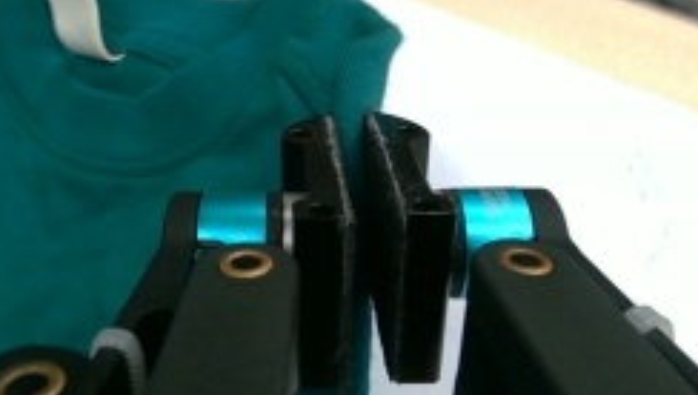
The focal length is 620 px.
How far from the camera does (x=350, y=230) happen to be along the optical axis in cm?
8.8

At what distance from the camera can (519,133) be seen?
0.220 metres

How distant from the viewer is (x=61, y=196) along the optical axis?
0.177 meters

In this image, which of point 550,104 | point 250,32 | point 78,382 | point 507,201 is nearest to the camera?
point 78,382

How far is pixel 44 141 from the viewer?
0.180 m

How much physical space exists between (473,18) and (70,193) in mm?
179

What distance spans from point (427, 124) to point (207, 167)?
8.7cm

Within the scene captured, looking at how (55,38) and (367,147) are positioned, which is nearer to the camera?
(367,147)

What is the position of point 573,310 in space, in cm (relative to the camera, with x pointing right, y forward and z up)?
(2.4, 7.0, -1.2)

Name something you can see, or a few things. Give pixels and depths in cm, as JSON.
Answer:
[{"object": "label", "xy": [78, 15], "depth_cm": 17.9}]

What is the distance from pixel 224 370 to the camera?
0.192 ft

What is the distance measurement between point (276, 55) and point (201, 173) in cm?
3.8

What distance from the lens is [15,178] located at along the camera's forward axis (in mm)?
180

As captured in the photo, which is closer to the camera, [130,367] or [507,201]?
[130,367]

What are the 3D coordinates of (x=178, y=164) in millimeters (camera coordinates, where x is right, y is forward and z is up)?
(-48, 171, 9)

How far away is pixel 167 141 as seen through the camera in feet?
0.562

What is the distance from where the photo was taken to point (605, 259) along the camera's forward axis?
0.630ft

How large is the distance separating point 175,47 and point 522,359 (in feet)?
0.475
